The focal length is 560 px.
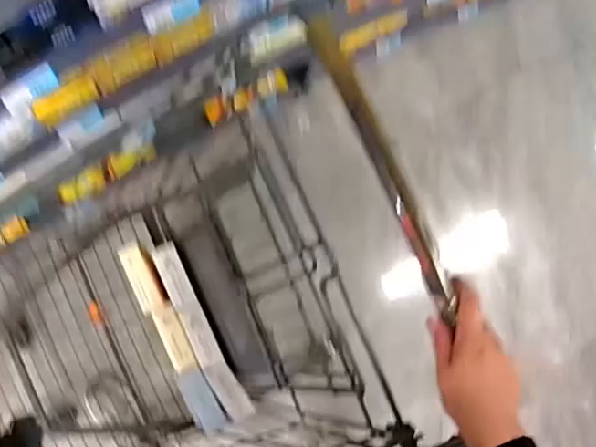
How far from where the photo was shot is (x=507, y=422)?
0.451m

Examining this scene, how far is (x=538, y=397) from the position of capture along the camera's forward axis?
60.24 inches

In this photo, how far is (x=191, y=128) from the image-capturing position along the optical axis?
1.288 m

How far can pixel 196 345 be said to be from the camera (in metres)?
0.818

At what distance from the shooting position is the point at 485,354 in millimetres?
499

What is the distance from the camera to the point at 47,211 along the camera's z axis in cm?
124.3
